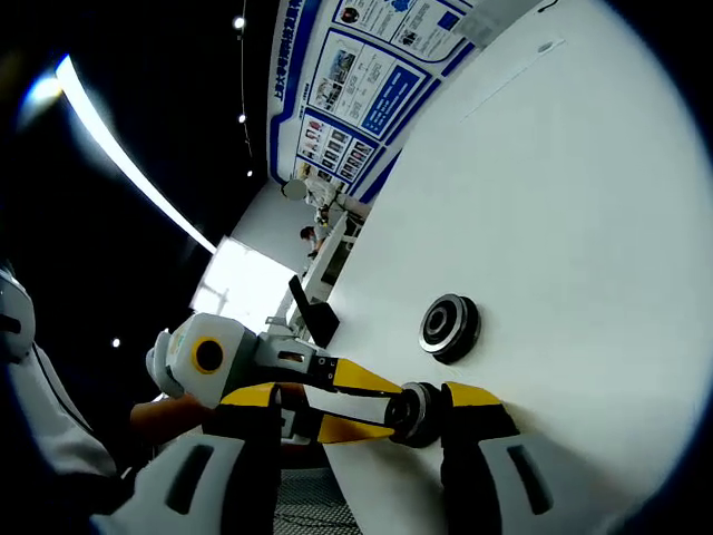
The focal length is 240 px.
Along the camera's viewing axis, pixel column 384, row 235 is 0.45 m out.
Looking at pixel column 418, row 219 and pixel column 529, row 236, what sits nearer the lens is pixel column 529, row 236.
Of pixel column 363, row 143 and pixel column 213, row 285, the lower depth value goes to pixel column 363, row 143.
